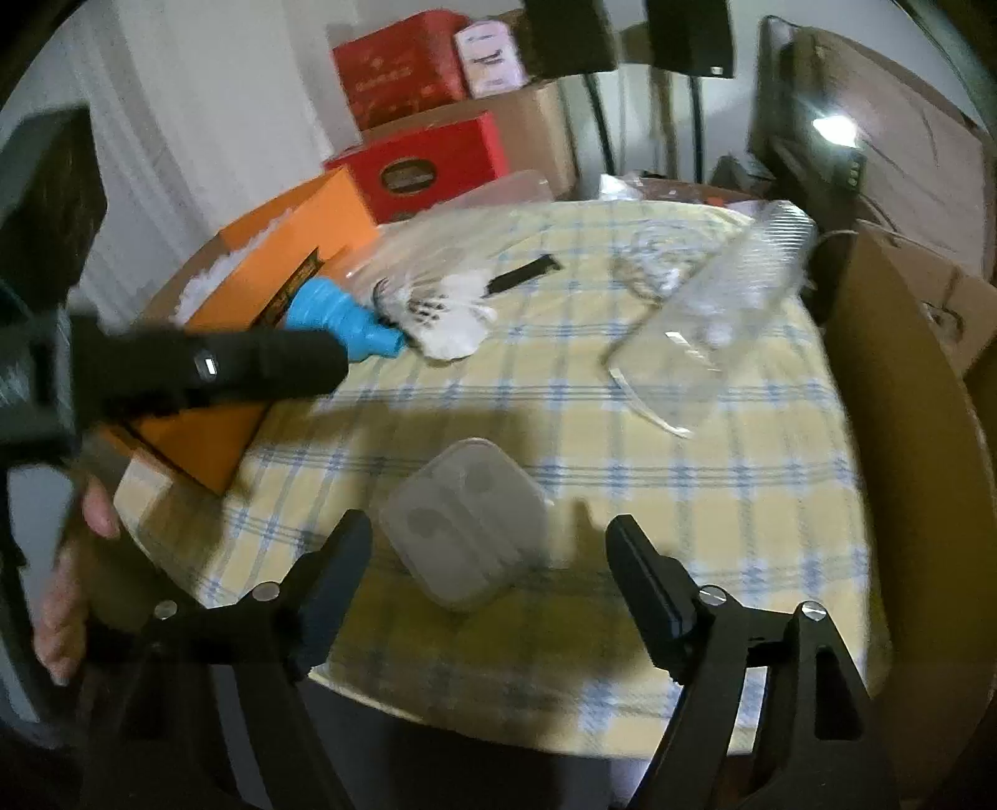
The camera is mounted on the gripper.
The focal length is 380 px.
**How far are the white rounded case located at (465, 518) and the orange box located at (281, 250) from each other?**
8.8 inches

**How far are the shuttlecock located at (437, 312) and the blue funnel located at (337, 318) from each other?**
2.6 inches

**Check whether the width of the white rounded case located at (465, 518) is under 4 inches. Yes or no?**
yes

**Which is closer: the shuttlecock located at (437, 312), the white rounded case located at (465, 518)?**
the white rounded case

